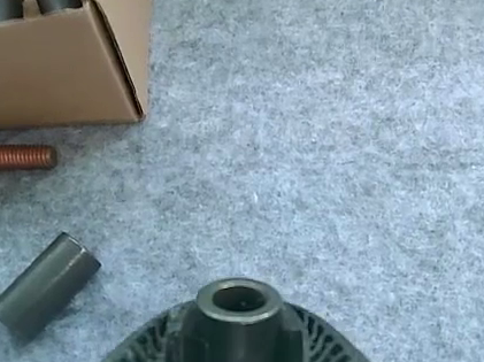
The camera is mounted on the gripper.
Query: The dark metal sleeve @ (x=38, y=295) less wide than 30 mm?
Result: Yes.
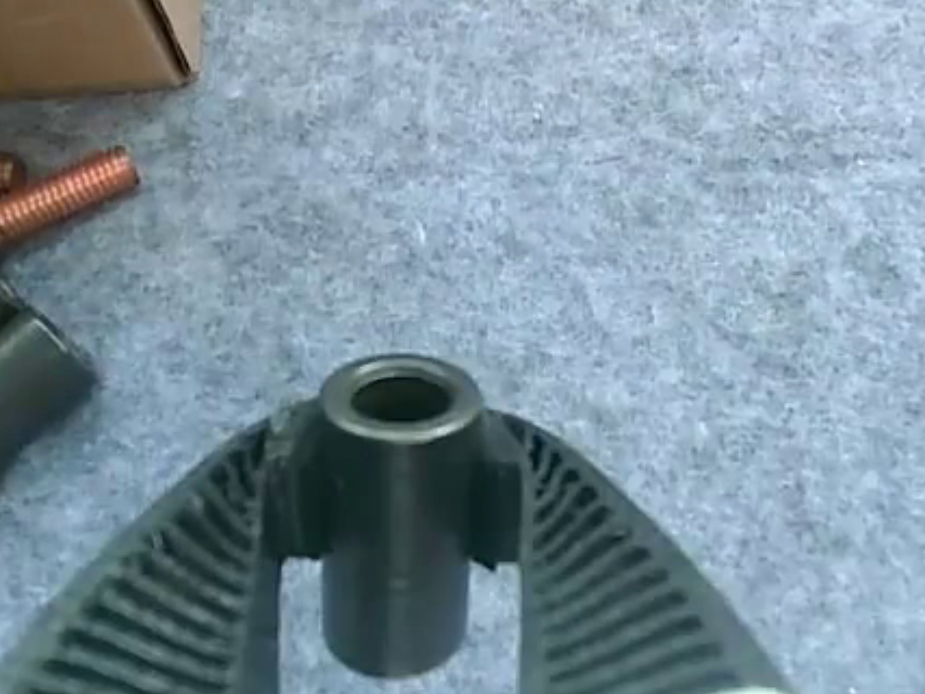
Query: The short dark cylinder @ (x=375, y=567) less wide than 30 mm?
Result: Yes.
